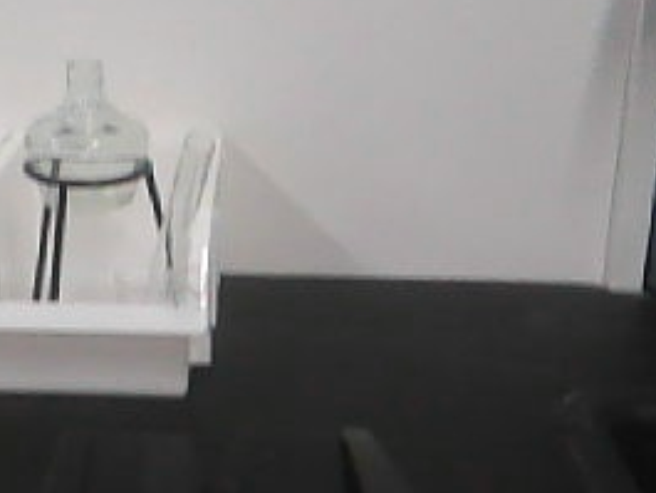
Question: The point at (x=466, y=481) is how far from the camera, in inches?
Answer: 26.1 inches.

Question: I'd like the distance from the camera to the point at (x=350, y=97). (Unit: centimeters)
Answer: 89.1 centimeters.

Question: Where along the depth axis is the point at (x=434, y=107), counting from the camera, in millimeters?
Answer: 897 millimeters.

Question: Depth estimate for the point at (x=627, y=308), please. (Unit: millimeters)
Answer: 901 millimeters.

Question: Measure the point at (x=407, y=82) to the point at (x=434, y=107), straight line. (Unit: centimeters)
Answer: 2.7 centimeters.

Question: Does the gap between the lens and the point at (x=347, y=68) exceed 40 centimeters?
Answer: Yep.

